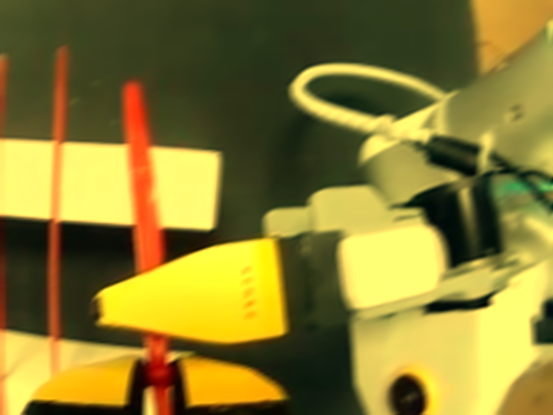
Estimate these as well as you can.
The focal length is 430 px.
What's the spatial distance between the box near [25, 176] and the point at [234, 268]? 0.259 meters
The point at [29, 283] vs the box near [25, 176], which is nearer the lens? the box near [25, 176]
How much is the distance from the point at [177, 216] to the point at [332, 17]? 0.305 meters
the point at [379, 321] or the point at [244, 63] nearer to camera the point at [379, 321]
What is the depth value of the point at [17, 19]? 0.357 meters
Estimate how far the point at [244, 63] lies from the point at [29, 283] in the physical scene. 0.335 meters
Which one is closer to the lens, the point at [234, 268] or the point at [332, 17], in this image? the point at [234, 268]
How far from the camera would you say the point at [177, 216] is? 0.328 meters
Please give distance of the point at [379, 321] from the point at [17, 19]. 0.437 meters
